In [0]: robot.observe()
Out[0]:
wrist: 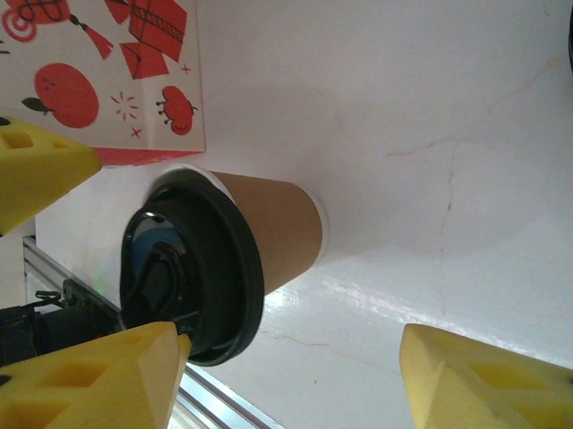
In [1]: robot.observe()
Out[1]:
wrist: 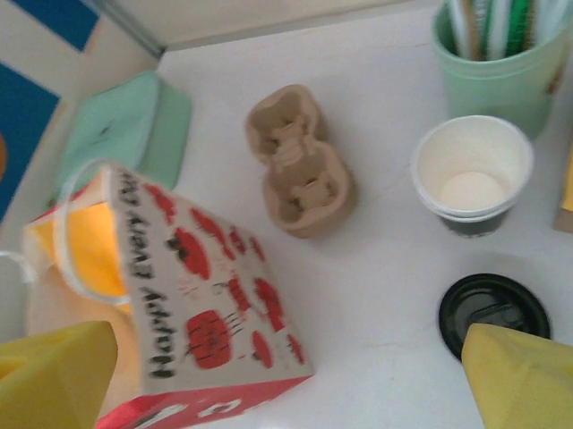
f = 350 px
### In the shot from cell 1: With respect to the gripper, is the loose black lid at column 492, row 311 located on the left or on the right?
right

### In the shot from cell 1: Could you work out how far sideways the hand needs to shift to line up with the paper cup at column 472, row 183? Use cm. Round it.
19 right

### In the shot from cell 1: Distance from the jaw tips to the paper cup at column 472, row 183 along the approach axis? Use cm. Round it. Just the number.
27

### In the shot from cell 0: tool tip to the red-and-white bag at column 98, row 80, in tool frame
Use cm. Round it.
13 left; 5 up; 18 forward

